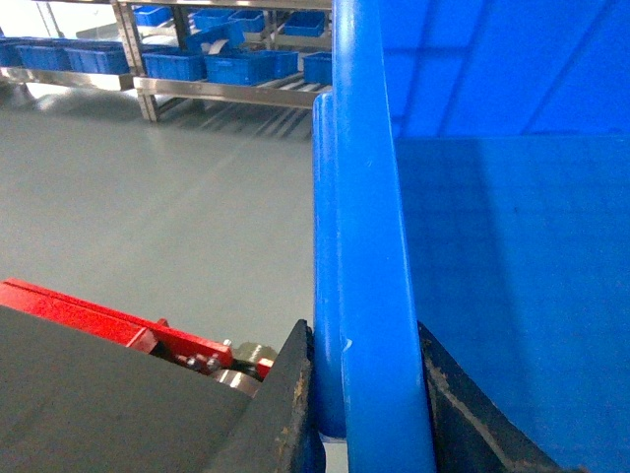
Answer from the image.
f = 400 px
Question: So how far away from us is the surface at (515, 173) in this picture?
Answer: 285 millimetres.

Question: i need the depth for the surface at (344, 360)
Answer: 75 millimetres.

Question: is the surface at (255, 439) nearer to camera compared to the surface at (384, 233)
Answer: Yep.

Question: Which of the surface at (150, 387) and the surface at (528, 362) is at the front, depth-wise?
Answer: The surface at (528, 362).

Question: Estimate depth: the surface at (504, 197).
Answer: 279 millimetres.

